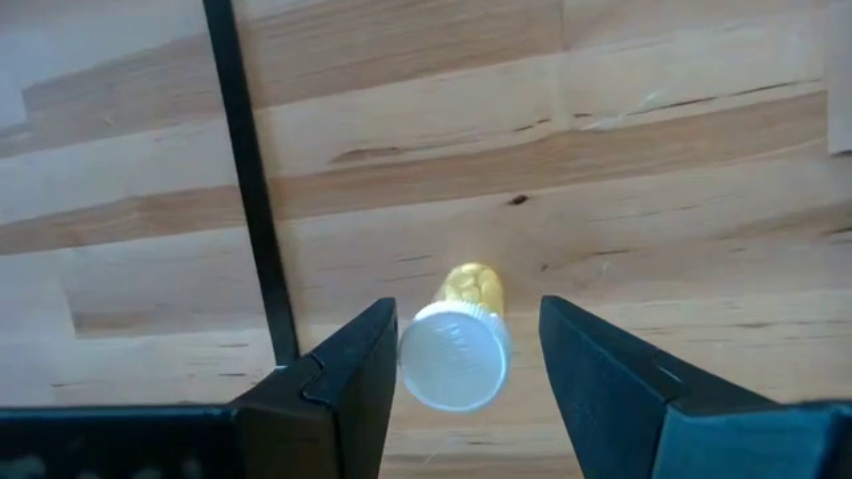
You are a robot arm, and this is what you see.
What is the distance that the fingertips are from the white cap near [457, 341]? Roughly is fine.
1 cm.

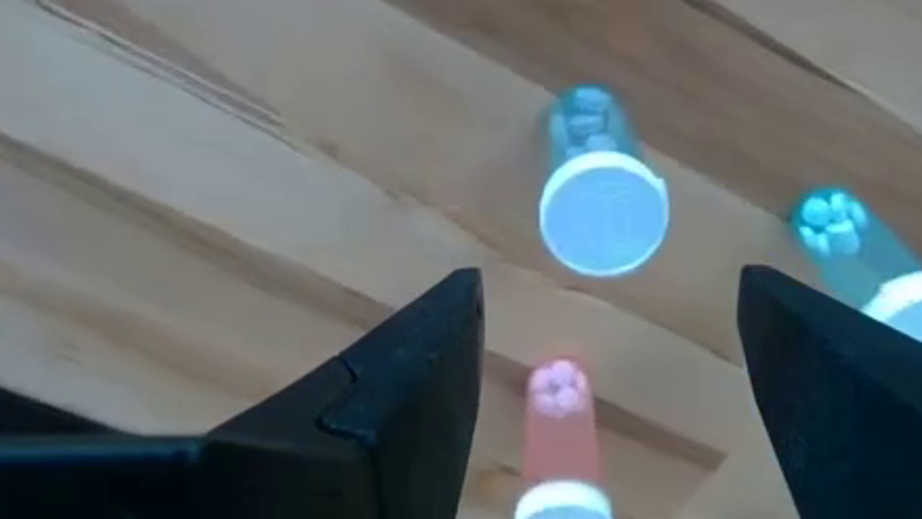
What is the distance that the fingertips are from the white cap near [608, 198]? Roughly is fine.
3 cm.

